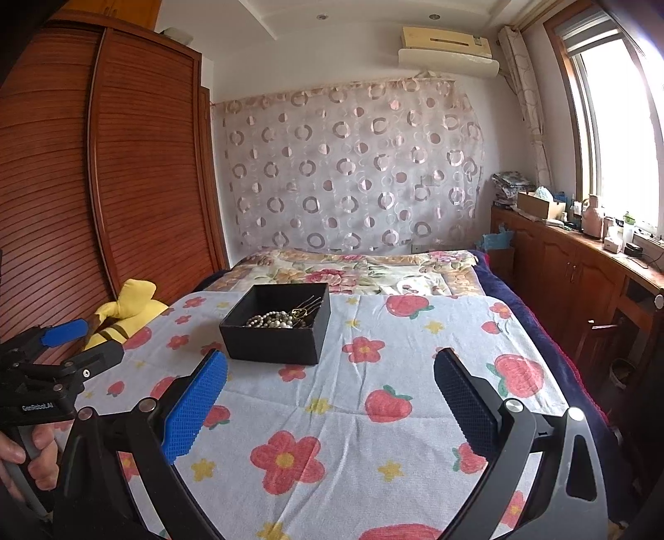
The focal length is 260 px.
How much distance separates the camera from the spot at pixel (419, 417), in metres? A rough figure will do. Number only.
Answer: 0.22
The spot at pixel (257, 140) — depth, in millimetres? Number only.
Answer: 1964
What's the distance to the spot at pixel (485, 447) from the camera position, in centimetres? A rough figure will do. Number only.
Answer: 5
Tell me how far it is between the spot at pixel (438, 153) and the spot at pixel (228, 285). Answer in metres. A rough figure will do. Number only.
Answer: 1.85
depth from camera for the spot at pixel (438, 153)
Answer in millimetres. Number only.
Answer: 1782
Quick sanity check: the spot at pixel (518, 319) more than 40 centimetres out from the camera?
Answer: Yes.
